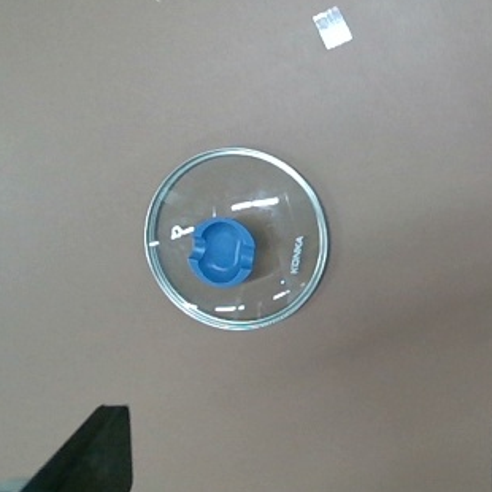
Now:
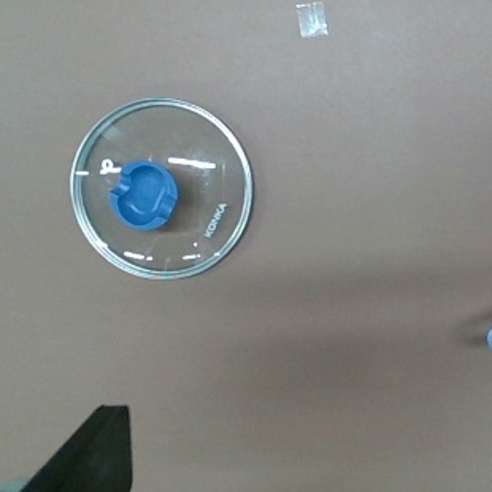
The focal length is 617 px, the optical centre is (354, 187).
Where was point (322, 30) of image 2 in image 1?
[346, 35]
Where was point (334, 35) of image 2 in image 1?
[358, 36]
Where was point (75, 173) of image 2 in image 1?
[148, 247]
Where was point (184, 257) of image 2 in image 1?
[275, 297]
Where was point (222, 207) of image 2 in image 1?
[300, 240]
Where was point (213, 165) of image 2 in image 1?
[276, 200]
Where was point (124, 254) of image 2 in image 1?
[215, 311]
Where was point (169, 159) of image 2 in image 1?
[232, 207]
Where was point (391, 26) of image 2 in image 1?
[413, 9]
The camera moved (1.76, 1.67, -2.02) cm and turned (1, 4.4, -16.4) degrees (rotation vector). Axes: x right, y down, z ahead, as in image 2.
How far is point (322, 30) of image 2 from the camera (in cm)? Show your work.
Match in image 1: (346, 35)
Lens distortion: small
With the camera's turn undone = (346, 35) rotated by (-1, -4.4, 16.4) degrees = (341, 43)
Parallax in x = 341 − 322 = 19 px
Pixels from centre = 341 − 354 = -13 px
Depth = (focal length × move right − pixels from centre × move ahead) / parallax = (617 × 1.76 − (-13) × (-2.02)) / 19 = (1085.92 − 26.26) / 19 = 1059.66 / 19 = 55.8 cm
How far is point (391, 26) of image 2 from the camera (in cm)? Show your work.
Match in image 1: (413, 9)
Lens distortion: small
With the camera's turn undone = (413, 9) rotated by (-1, -4.4, 16.4) degrees = (412, 39)
Parallax in x = 412 − 391 = 21 px
Pixels from centre = 412 − 354 = 58 px
Depth = (focal length × move right − pixels from centre × move ahead) / parallax = (617 × 1.76 − 58 × (-2.02)) / 21 = (1085.92 − (-117.16)) / 21 = 1203.08 / 21 = 57.3 cm
